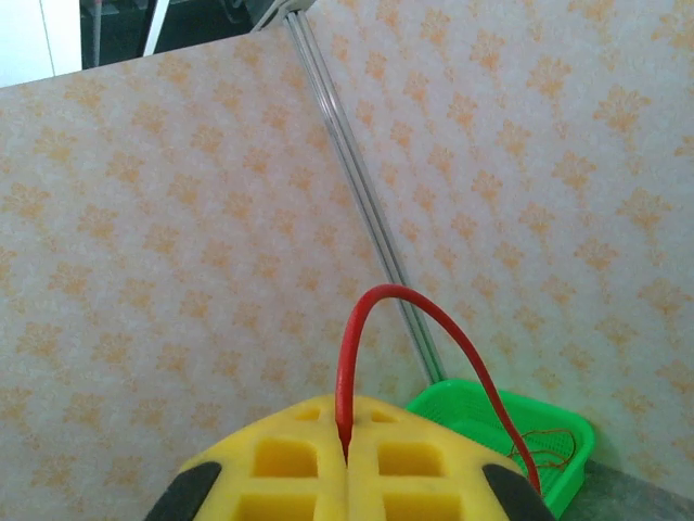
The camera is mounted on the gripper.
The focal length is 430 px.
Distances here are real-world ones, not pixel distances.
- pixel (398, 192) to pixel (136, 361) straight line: 55.4 centimeters
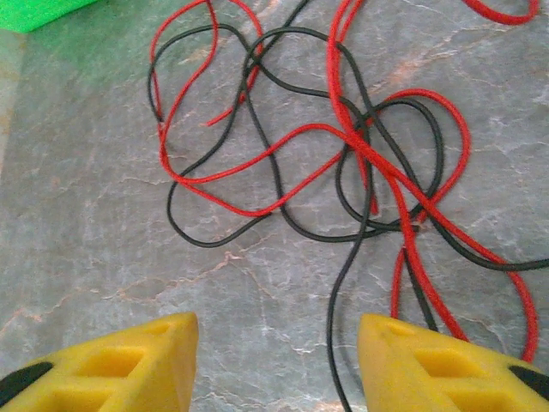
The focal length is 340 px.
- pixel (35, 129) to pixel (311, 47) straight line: 39.3 centimeters
